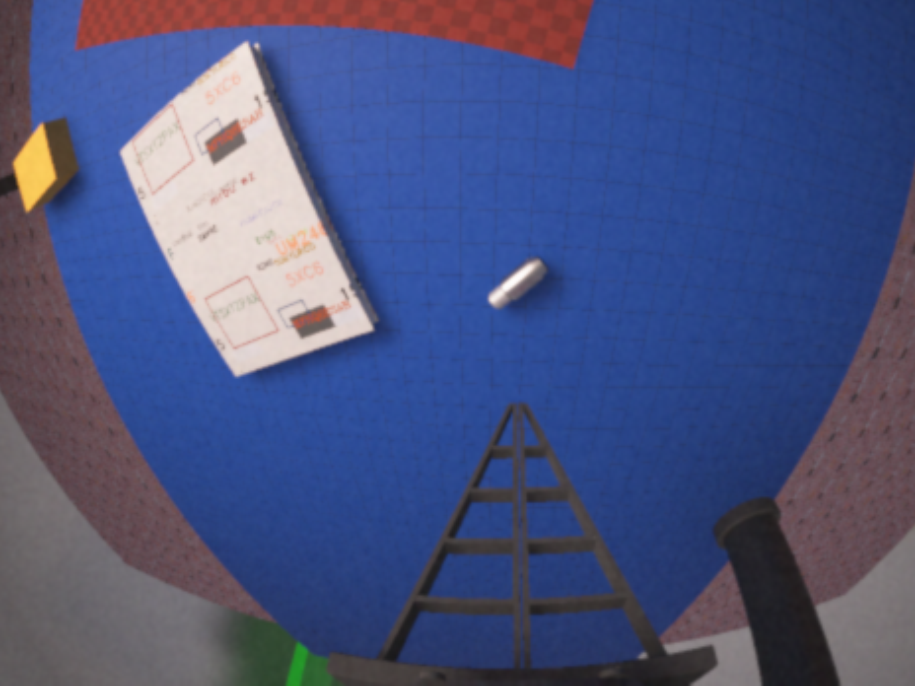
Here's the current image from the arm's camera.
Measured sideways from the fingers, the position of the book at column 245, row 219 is 18.2 centimeters to the left.
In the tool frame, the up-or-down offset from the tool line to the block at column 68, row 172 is 13.3 centimeters up.
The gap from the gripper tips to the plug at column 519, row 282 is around 11.0 centimeters.
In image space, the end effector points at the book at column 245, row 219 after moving up.
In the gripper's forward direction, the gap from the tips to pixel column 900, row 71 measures 12.6 centimeters.
